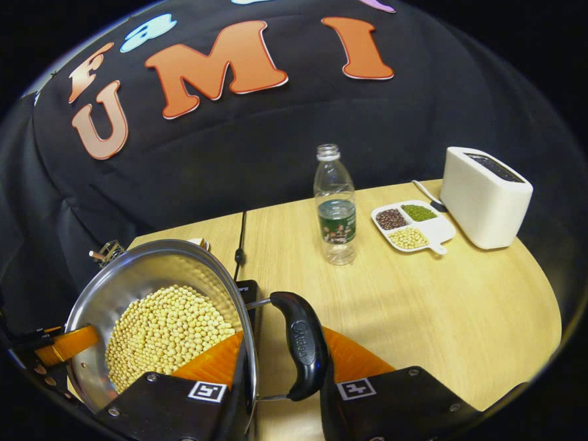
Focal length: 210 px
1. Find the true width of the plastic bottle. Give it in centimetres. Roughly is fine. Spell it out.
Five centimetres
